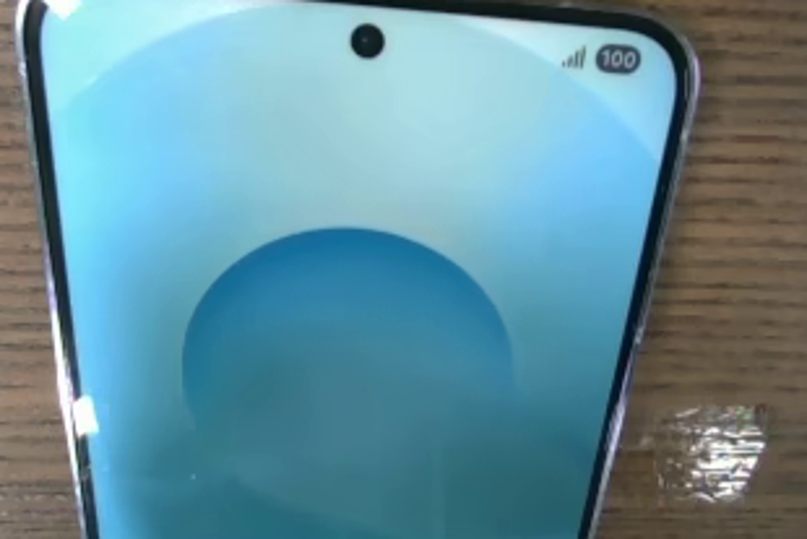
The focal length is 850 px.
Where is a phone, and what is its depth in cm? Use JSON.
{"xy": [355, 162], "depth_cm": 9.5}
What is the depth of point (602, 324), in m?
0.11
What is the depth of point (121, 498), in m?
0.11
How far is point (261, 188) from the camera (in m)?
0.10
